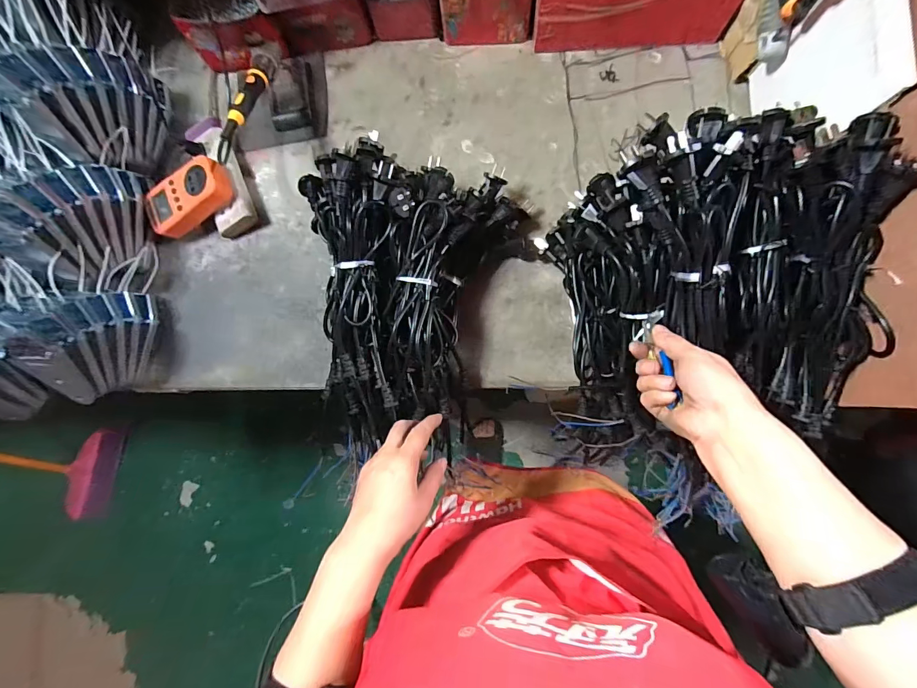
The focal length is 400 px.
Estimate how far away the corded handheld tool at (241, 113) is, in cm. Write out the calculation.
Opposite edges: (269, 54), (217, 161)
Actual span across the view ≈ 14.9 cm
Span in pixels = √((269 − 217)² + (161 − 54)²) = 119 px
Distance from the camera = focal length × actual span ÷ span in pixels = 400 × 14.9 ÷ 119 = 50.1 cm
